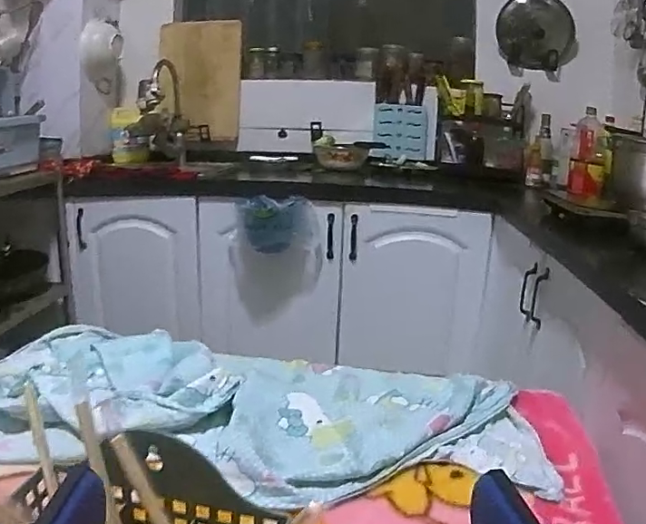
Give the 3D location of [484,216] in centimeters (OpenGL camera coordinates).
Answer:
(43.7, 13.0, -146.7)

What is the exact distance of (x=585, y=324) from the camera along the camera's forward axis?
79.7 centimetres

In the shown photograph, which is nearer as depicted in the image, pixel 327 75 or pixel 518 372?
pixel 518 372

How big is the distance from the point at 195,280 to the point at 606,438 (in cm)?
121.5

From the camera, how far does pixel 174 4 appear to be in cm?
194.6

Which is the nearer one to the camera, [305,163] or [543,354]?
[543,354]

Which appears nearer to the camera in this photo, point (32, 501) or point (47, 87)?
point (32, 501)

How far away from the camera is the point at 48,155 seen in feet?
5.161

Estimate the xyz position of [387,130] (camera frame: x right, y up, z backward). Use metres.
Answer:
(0.232, 0.473, -1.947)

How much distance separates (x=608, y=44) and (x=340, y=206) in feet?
4.089

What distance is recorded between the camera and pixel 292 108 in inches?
78.58

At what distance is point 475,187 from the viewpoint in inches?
63.57

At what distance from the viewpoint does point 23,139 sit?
54.97 inches

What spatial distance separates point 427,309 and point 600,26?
1.284 meters

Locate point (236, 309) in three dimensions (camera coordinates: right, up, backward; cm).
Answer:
(-25.1, -13.7, -160.6)

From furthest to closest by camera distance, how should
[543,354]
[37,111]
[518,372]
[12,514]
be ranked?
1. [37,111]
2. [518,372]
3. [543,354]
4. [12,514]

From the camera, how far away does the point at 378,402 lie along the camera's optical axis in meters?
0.657

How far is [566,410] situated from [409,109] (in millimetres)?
1468

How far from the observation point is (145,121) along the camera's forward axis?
1.882 meters

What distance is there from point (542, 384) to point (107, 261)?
1.254 m

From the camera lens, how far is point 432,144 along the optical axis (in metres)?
1.946

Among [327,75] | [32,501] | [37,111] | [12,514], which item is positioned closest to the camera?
[12,514]

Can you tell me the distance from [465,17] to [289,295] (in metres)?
1.245
